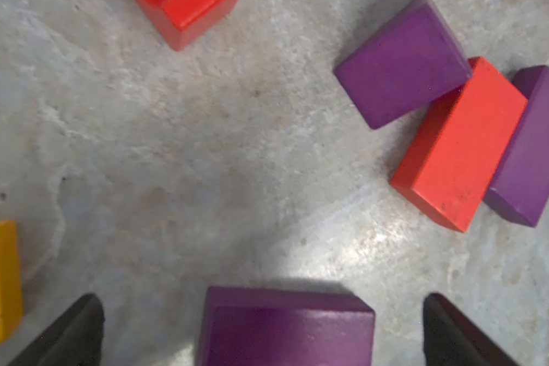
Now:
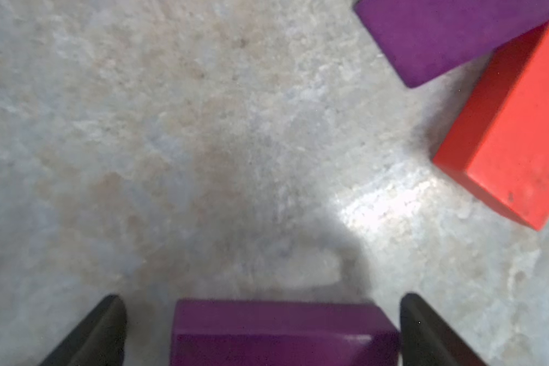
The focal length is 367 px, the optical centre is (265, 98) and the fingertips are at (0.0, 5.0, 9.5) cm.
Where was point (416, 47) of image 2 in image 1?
[376, 100]
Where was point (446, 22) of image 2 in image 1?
[395, 84]
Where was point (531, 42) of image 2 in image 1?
[452, 99]
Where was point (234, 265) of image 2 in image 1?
[246, 261]
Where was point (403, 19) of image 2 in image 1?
[367, 81]
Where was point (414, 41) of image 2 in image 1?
[375, 96]
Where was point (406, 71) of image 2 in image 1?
[370, 117]
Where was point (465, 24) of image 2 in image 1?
[408, 86]
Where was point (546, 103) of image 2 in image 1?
[463, 141]
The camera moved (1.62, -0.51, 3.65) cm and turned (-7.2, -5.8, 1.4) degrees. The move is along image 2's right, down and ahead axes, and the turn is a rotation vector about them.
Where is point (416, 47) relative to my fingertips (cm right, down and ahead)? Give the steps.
In image 1: (376, 100)
Lens distortion: small
Corrected for the turn = (376, 100) rotated by (7.2, 5.8, -1.4) degrees = (419, 50)
Shift in x = 419 − 416 = 3 px, too small to triangulate
Estimated depth ≈ 9.9 cm
Right of the camera = (x − centre x) × depth / focal length = (416 − 265) × 9.9 / 367 = 4.1 cm
Down from the camera = (y − centre y) × depth / focal length = (47 − 98) × 9.9 / 367 = -1.4 cm
Offset = (right, down, depth) − fingertips = (4.1, -1.4, 9.9) − (0.0, 5.0, 9.5) = (4.1, -6.4, 0.4) cm
Would the fingertips close on that exact spot? no
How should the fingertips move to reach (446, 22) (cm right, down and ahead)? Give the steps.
In image 1: (395, 84)
Lens distortion: small, but non-square pixels can throw off triangulation
Estimated depth ≈ 9.3 cm
Right of the camera = (x − centre x) × depth / focal length = (446 − 265) × 9.3 / 367 = 4.6 cm
Down from the camera = (y − centre y) × depth / focal length = (22 − 98) × 9.3 / 367 = -1.9 cm
Offset = (right, down, depth) − fingertips = (4.6, -1.9, 9.3) − (0.0, 5.0, 9.5) = (4.6, -6.9, -0.2) cm
Would the fingertips close on that exact spot? no
